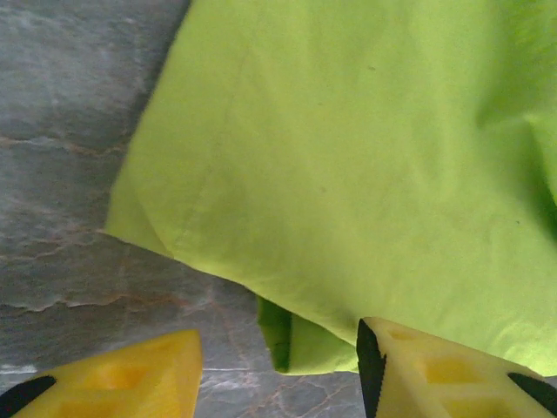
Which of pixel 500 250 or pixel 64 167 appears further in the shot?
pixel 500 250

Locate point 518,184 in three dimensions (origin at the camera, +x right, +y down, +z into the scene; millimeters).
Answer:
(122, -13, 170)

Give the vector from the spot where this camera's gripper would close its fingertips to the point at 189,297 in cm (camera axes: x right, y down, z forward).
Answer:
(-2.9, -0.6, 1.7)

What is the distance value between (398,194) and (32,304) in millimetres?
132

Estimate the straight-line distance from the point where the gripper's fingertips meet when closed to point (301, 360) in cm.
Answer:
3.9

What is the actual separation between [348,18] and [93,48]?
83 mm

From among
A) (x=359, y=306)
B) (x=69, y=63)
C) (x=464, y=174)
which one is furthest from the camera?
(x=464, y=174)

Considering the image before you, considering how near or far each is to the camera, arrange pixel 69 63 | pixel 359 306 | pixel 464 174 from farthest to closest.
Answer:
pixel 464 174 → pixel 359 306 → pixel 69 63

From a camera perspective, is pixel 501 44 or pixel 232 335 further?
pixel 501 44

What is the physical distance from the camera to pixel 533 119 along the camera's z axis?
16.2 cm

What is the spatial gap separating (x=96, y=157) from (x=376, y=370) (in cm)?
8.9

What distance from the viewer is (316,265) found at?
0.13 meters

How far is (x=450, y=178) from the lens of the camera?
155mm

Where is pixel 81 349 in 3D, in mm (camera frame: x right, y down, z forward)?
(-55, 40, 97)

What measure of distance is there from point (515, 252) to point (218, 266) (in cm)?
15.7

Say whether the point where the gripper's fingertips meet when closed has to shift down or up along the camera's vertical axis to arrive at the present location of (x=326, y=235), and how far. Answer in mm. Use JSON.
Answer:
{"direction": "up", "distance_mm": 25}

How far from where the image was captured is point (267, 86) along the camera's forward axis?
111 mm

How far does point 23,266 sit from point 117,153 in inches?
1.48

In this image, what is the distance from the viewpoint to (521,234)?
0.18 m

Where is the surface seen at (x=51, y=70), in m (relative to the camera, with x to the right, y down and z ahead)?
(-0.055, -0.035, 0.084)

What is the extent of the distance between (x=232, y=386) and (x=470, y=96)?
0.16 metres

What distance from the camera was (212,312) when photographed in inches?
4.54

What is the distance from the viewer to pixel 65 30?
84 millimetres

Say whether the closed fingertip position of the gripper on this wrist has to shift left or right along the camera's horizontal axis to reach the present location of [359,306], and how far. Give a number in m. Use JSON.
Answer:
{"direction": "right", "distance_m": 0.032}

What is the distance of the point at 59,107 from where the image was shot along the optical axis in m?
0.09

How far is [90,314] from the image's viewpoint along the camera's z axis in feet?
0.32

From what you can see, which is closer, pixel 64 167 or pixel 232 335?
pixel 64 167
